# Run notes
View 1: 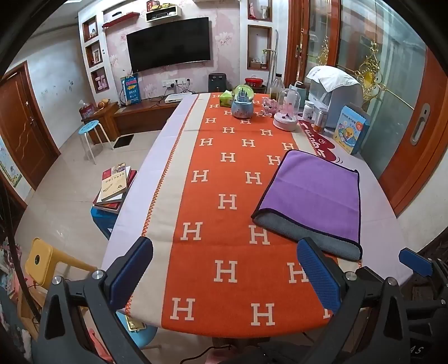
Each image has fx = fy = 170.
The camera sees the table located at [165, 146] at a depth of 60.9 cm.
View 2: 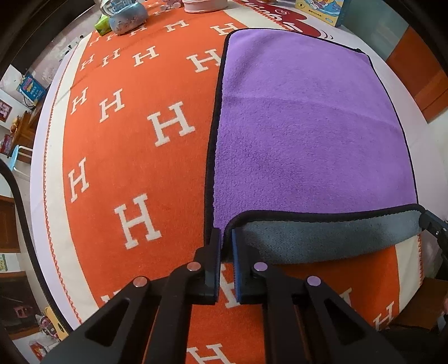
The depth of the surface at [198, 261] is 8.4 cm.
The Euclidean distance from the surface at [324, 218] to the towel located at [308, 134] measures 8.4 cm.
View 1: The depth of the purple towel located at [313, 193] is 43.8 cm.
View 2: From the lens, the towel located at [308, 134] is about 15.2 cm away.
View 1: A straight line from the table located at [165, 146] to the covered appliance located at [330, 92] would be 75.6 cm long.
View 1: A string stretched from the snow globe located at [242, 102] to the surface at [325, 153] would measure 41.1 cm.
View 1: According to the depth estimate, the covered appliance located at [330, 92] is 57.6 cm from the camera.
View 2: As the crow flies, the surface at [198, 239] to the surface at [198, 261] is 6.5 cm.
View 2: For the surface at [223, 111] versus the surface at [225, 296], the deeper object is the surface at [223, 111].
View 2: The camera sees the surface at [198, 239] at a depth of 14.9 cm.
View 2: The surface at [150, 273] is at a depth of 14.6 cm.
